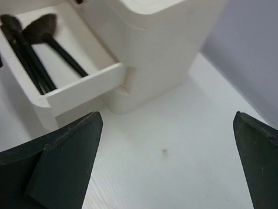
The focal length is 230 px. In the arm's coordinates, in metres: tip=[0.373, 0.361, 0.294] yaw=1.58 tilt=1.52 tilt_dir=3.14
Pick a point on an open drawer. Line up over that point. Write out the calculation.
Open drawer: pixel (80, 94)
Where the gripper would land: (117, 205)
Offset right in the picture ≈ -0.081 m
Offset up in the picture ≈ 0.117 m
Picture right, in the arm's axes = (cos(yaw), sin(yaw)) = (cos(1.58), sin(1.58)) = (-0.009, 1.000)
Picture up, in the arm's axes = (-sin(yaw), cos(yaw)) = (-1.000, -0.009)
Move = offset right × picture right + offset up × picture up = -0.081 × (-0.009, 1.000) + 0.117 × (-1.000, -0.009) = (-0.116, -0.082) m
New position = tip + move = (0.373, 0.361) + (-0.116, -0.082) = (0.257, 0.279) m
Distance to move = √((-0.116)² + (-0.082)²) = 0.142 m
Lined up before the move (within 0.02 m)? 0.142 ≥ 0.02, so no
